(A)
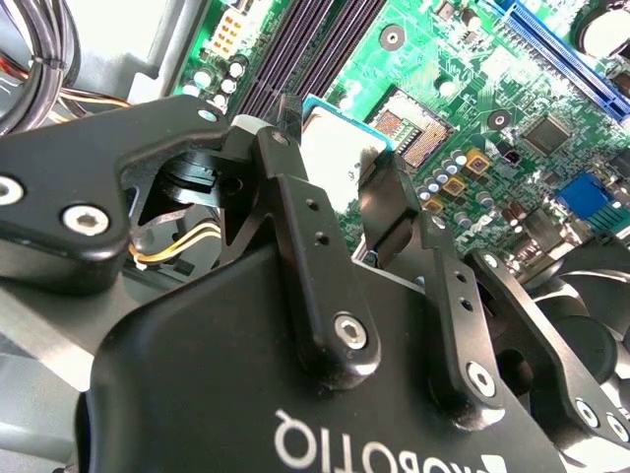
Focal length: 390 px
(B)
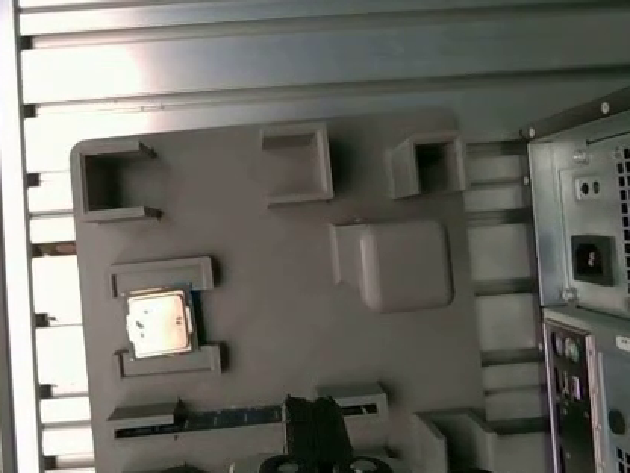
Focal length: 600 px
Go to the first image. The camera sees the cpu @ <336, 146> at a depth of 5.9 inches.
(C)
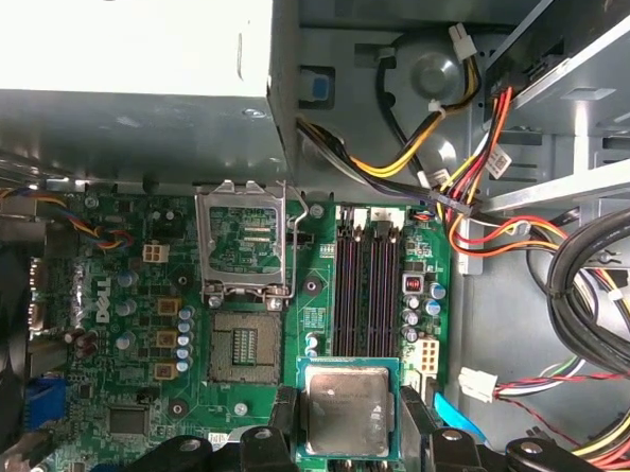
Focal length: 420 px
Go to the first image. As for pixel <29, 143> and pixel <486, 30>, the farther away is pixel <486, 30>.
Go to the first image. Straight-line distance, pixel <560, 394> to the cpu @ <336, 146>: 4.1 inches.
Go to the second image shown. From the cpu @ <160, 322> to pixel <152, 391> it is 1.7 inches.
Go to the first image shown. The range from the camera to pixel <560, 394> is 3.7 inches.
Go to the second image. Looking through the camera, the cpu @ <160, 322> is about 12.5 inches away.
